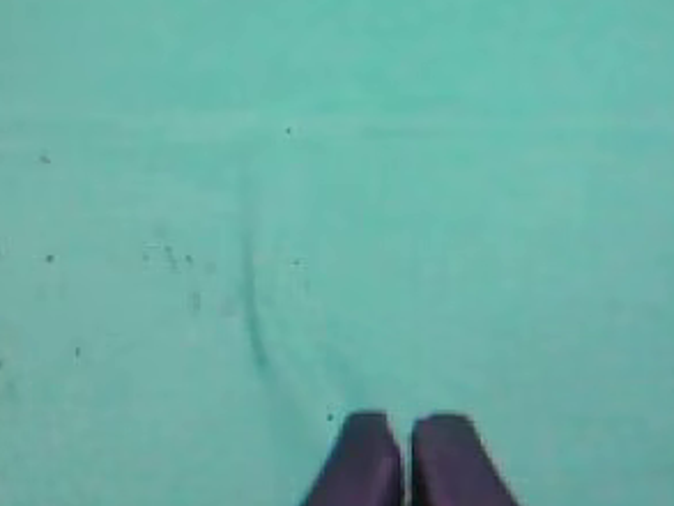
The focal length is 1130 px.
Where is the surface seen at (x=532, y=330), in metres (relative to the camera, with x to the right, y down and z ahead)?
(0.054, 0.021, 0.313)

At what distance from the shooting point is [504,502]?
9.6 cm

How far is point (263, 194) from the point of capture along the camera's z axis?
36.9 cm

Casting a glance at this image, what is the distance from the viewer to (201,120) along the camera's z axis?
1.323 ft

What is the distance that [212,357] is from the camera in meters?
0.318

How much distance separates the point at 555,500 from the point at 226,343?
0.334ft

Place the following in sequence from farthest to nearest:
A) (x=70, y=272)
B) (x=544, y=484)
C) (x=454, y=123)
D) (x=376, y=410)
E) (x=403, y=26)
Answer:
(x=403, y=26) > (x=454, y=123) > (x=70, y=272) > (x=376, y=410) > (x=544, y=484)

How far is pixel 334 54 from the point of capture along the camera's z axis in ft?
1.406

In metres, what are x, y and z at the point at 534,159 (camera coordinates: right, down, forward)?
(0.066, -0.031, 0.370)

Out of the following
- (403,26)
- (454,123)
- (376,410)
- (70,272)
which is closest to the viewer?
(376,410)

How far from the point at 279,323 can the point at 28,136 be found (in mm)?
138

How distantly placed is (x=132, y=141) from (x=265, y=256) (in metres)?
0.083

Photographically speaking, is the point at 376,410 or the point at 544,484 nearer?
the point at 544,484

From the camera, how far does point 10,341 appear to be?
13.04 inches

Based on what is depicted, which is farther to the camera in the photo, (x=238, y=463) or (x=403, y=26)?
(x=403, y=26)

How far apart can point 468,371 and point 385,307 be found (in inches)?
1.33

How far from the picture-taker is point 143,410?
307 millimetres

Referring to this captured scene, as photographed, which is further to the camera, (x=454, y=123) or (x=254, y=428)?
(x=454, y=123)

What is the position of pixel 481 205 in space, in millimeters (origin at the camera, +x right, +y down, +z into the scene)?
(46, -15, 355)

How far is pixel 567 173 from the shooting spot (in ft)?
1.189

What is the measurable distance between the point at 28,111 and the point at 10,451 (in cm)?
15.8

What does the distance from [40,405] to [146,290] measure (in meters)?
0.047

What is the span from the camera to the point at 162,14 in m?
0.463
